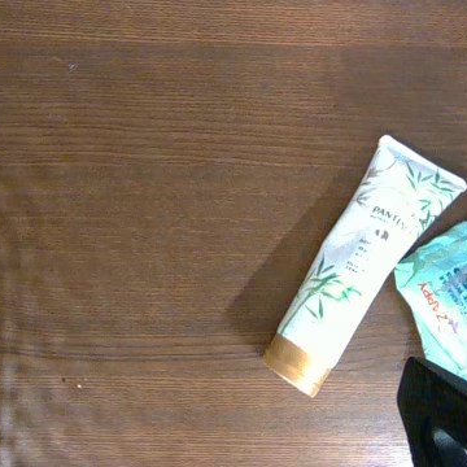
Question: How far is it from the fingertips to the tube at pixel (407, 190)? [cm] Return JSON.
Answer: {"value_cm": 29.8}

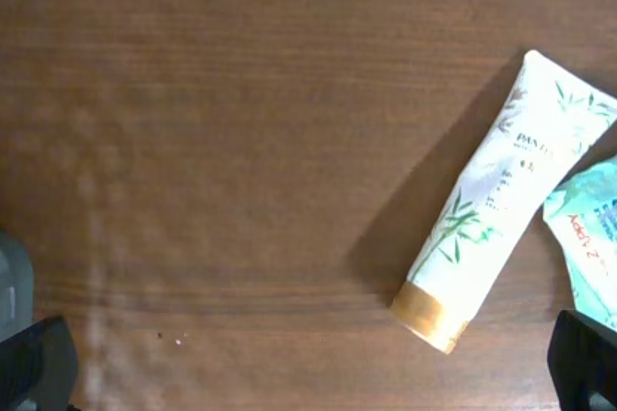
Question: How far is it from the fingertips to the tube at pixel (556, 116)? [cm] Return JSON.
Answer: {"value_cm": 29.3}

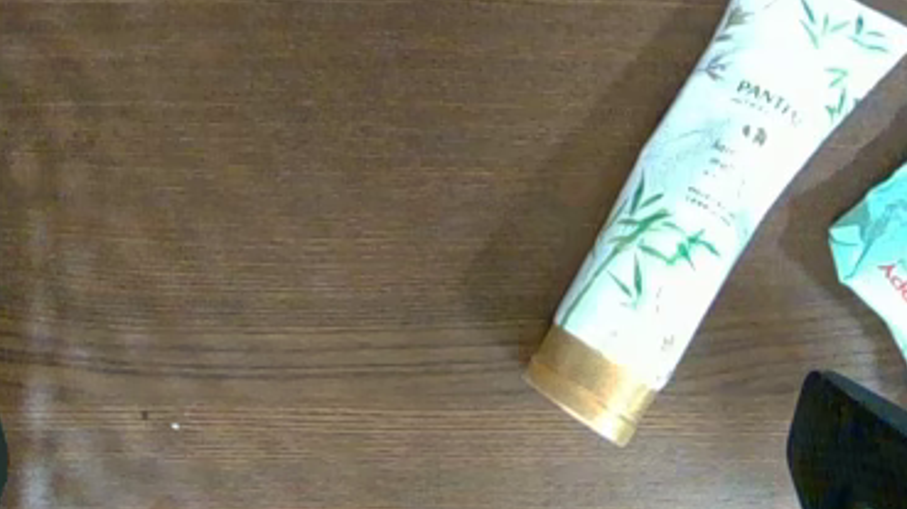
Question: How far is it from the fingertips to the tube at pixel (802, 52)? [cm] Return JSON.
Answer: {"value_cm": 29.3}

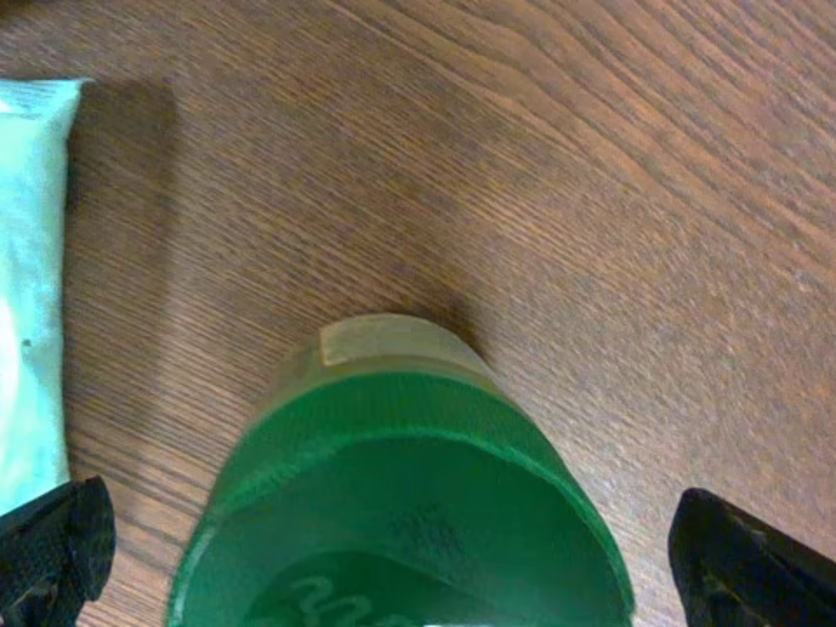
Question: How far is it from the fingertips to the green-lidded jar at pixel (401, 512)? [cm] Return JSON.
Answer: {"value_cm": 2.3}

